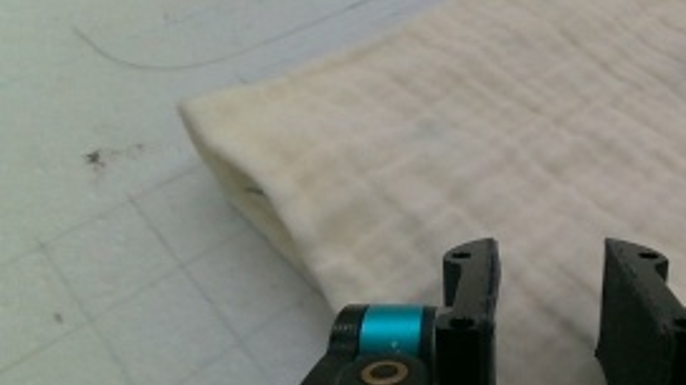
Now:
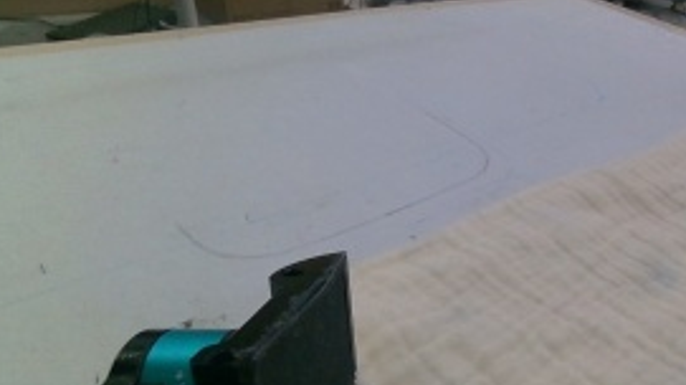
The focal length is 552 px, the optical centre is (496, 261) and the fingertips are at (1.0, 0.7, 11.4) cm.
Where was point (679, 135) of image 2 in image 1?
out of view
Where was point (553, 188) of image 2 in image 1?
out of view
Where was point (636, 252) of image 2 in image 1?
[667, 44]
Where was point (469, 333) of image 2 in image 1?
[441, 152]
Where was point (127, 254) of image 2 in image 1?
[10, 69]
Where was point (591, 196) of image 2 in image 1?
out of view
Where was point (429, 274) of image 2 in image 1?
[388, 80]
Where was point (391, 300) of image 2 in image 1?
[334, 113]
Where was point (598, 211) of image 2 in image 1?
out of view
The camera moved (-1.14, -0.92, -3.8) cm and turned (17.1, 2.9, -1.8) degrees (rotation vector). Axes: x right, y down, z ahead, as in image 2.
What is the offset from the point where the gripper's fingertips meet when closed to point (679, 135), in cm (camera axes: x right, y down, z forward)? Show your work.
Match in image 1: out of view, so can't triangulate
Depth by eye ≈ 31.2 cm
Right of the camera = (x − centre x) × depth ÷ focal length = (679 − 496) × 31.2 ÷ 552 = 10.3 cm
Down from the camera = (y − centre y) × depth ÷ focal length = (135 − 261) × 31.2 ÷ 552 = -7.1 cm
From the fingertips = (right, down, depth) − fingertips = (10.3, -7.1, 31.2) − (1.0, 0.7, 11.4) = (9.3, -7.8, 19.8) cm
Would the fingertips close on that exact spot? no
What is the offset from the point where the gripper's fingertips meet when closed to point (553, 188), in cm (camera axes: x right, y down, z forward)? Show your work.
Match in image 1: out of view, so can't triangulate
Depth by eye ≈ 24.5 cm
Right of the camera = (x − centre x) × depth ÷ focal length = (553 − 496) × 24.5 ÷ 552 = 2.5 cm
Down from the camera = (y − centre y) × depth ÷ focal length = (188 − 261) × 24.5 ÷ 552 = -3.2 cm
From the fingertips = (right, down, depth) − fingertips = (2.5, -3.2, 24.5) − (1.0, 0.7, 11.4) = (1.5, -3.9, 13.1) cm
Would the fingertips close on that exact spot? no
